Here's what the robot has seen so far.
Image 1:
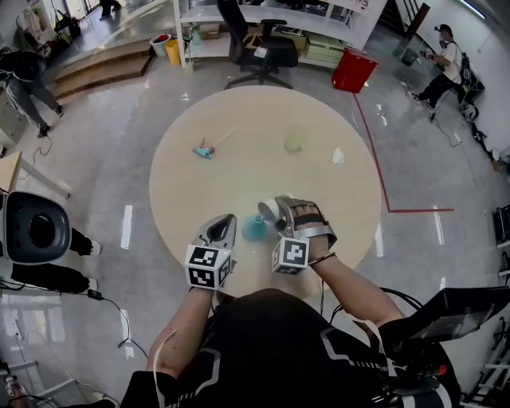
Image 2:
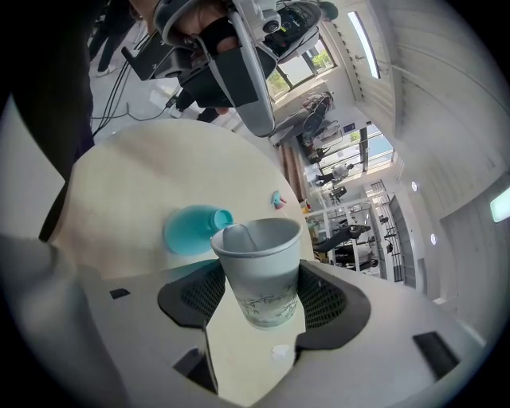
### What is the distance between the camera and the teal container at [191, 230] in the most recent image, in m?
0.13m

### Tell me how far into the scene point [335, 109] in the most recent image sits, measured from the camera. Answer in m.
2.94m

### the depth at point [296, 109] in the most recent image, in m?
2.69m

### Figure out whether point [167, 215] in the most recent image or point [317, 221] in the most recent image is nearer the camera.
Point [167, 215] in the most recent image

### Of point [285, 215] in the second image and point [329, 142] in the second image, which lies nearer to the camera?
Point [285, 215] in the second image

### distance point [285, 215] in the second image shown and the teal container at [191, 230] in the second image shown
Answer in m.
0.43m

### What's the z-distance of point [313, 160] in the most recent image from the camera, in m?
4.62m

